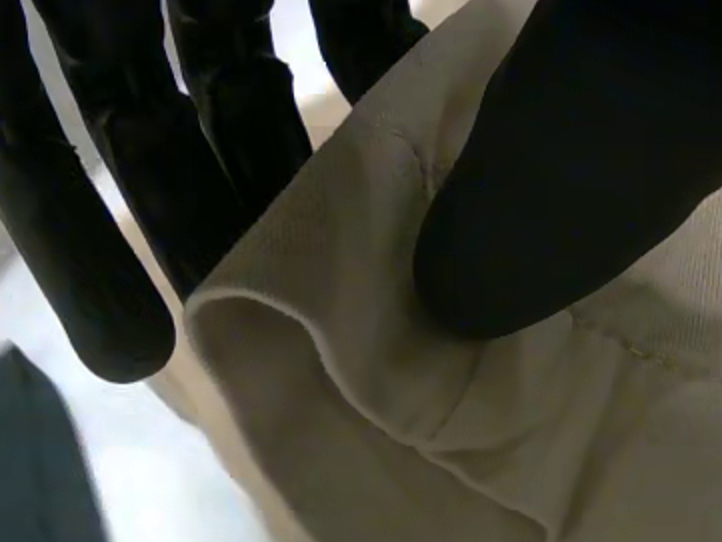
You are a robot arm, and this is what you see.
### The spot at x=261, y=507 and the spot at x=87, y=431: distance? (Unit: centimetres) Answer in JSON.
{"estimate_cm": 14.0}

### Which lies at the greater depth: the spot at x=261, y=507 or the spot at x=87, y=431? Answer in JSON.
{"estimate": "spot at x=87, y=431"}

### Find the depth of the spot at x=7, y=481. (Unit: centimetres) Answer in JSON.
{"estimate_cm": 35.5}

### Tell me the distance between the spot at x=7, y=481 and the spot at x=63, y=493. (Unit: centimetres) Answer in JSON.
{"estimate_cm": 4.8}

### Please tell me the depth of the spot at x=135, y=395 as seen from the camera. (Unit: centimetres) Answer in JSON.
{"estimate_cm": 36.4}

